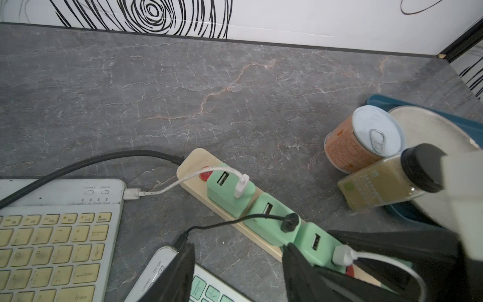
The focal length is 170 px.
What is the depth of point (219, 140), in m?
0.251
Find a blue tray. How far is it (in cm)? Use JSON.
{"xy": [405, 210], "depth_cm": 24.5}
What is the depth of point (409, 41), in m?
0.433
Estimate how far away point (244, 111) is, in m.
0.278
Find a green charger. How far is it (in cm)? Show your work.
Pixel: (222, 181)
Edges: (210, 175), (248, 203)
Apparent span = sqrt((248 - 210)^2 + (203 - 175)^2) = 47 px
Physical span ≈ 4.1 cm
Distance from the camera = focal length * physical span / apparent span = 170 * 4.1 / 47 = 14.8 cm
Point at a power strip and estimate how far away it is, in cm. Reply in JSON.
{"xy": [200, 158], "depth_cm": 20.3}
